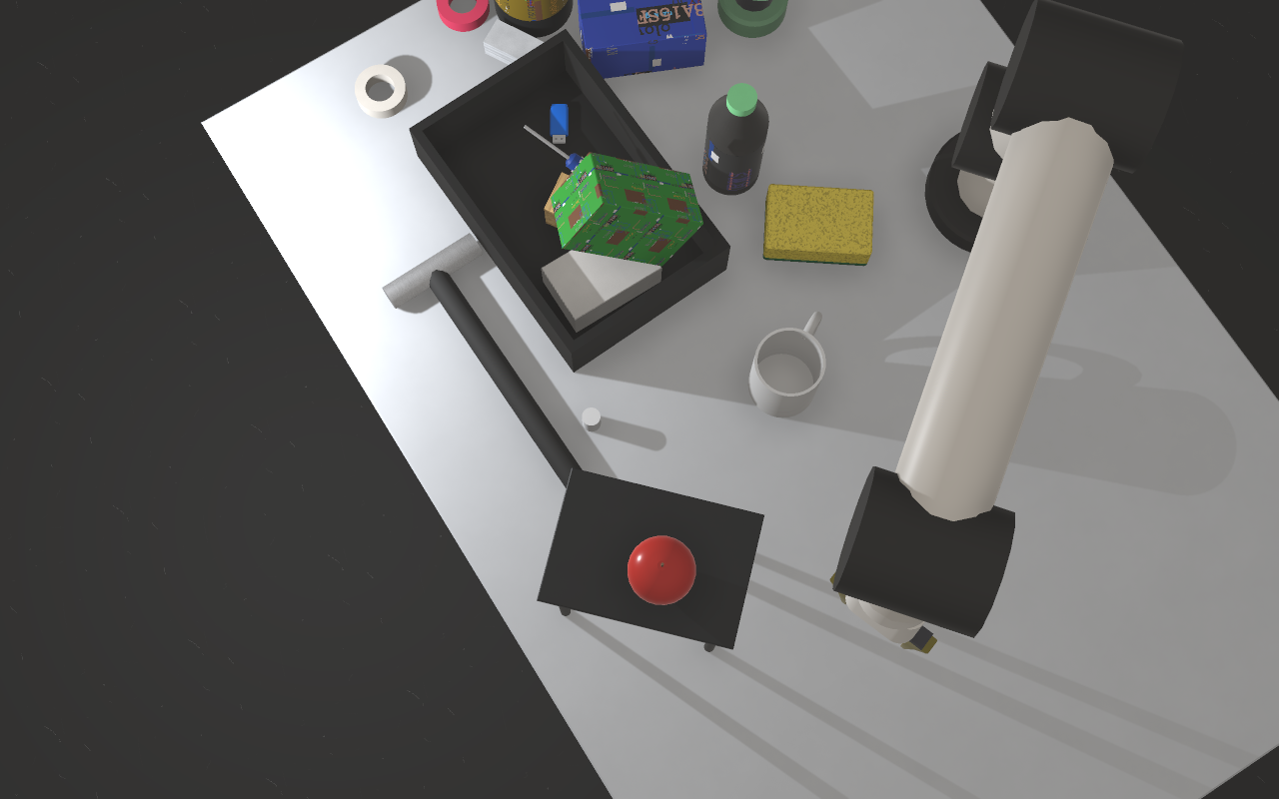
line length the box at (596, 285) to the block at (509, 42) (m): 0.30
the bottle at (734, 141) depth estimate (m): 1.67
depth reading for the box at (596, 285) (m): 1.73
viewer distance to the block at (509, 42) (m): 1.82
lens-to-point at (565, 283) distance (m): 1.73
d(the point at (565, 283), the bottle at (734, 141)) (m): 0.23
